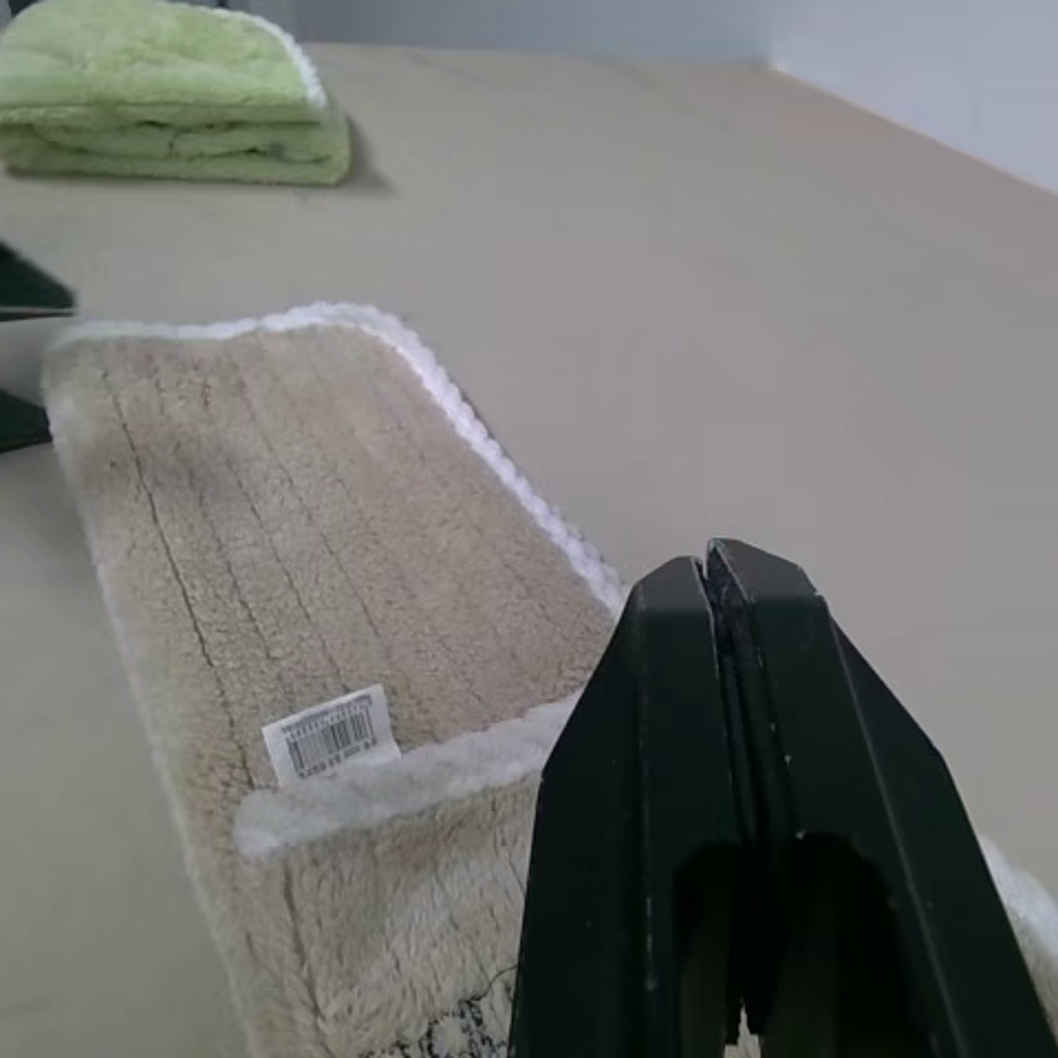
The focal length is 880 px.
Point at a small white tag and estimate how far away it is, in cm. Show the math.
Position in the image: (329, 735)
Endpoints: (270, 755), (389, 721)
Size in pixels = sqrt((389 - 270)**2 + (755 - 721)**2) = 124 px
Real size ~ 2.4 cm
Distance = focal length * real size / size in pixels = 880 * 2.4 / 124 = 17.0 cm
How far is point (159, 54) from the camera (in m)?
0.437
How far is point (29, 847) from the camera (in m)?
0.158
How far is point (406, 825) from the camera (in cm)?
16.1
